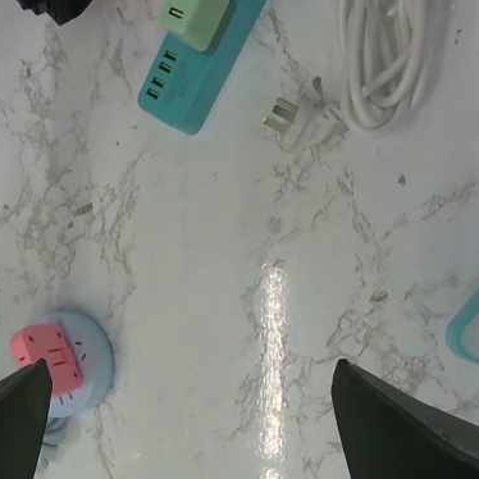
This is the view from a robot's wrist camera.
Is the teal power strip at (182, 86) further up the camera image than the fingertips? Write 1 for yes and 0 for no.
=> 1.
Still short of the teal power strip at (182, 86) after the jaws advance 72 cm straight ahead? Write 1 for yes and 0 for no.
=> 0
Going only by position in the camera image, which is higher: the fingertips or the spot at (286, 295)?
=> In the camera image, the spot at (286, 295) appears higher than the fingertips.
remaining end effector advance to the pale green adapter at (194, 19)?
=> The pale green adapter at (194, 19): 28.3 cm.
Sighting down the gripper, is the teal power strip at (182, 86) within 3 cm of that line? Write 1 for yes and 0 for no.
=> 0
